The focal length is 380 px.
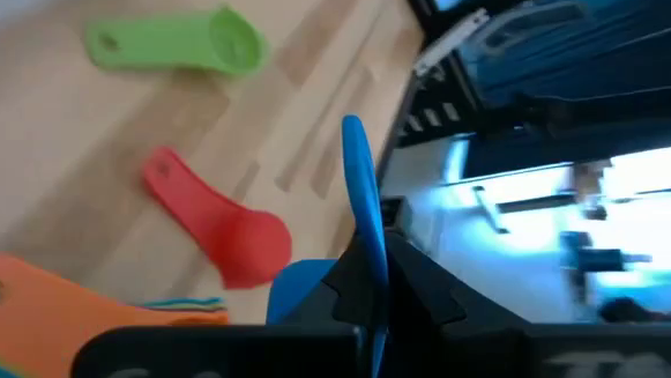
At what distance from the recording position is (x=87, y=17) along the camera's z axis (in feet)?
0.764

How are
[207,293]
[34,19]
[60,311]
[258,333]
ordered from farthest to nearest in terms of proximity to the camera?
[207,293] > [34,19] > [60,311] > [258,333]

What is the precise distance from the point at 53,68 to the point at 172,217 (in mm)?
111

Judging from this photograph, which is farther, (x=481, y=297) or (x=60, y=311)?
(x=60, y=311)

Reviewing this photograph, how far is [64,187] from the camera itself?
20.9 cm

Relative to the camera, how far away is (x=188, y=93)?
28.6 centimetres

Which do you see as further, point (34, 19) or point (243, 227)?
point (243, 227)

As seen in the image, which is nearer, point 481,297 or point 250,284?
point 481,297

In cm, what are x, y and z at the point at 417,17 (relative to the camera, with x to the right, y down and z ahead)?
(15.1, -31.5, 68.1)

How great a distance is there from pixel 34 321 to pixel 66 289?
0.69 inches

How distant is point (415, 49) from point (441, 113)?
0.195 m

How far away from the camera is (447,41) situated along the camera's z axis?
0.623m

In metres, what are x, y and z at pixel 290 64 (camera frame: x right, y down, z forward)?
(-0.047, -0.131, 0.392)

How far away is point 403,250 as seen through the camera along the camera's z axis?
9.2 cm

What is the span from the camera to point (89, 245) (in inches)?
8.43

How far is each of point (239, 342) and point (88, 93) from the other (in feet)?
0.815

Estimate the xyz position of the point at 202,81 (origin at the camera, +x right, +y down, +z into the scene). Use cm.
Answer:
(-10.6, -8.6, 29.9)

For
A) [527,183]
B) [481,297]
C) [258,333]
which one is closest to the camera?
[258,333]

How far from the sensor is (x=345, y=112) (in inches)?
17.97

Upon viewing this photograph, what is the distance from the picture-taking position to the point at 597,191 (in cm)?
300.4

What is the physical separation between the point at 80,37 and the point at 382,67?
1.305 ft

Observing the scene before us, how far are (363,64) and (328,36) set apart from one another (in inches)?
2.79

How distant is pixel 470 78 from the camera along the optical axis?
30.24 inches
